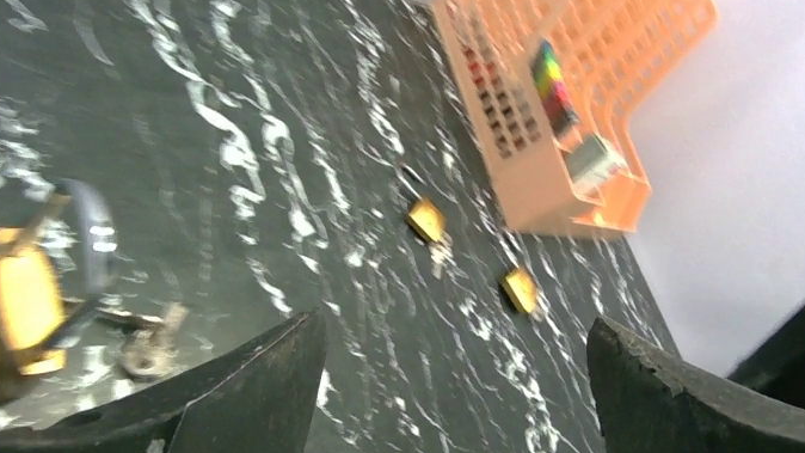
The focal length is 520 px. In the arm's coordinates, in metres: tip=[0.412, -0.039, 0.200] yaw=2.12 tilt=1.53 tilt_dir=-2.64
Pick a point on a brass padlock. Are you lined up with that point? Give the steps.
Brass padlock: at (425, 218)
Where the gripper would land if it went straight down: (178, 443)
Offset right in the image ≈ 0.141 m
Offset up in the image ≈ 0.225 m
Image right, in the arm's axes = (cos(yaw), sin(yaw)) = (cos(2.12), sin(2.12)) = (-0.522, 0.853)
Image up, in the arm's axes = (-sin(yaw), cos(yaw)) = (-0.853, -0.522)
Move = offset right × image right + offset up × image up = 0.141 × (-0.522, 0.853) + 0.225 × (-0.853, -0.522) = (-0.266, 0.003) m
Goal = tip + move = (0.412, -0.039) + (-0.266, 0.003) = (0.146, -0.036) m
Length of the move = √((-0.266)² + 0.003²) = 0.266 m
Lined up (within 0.02 m)? 0.266 ≥ 0.02, so no
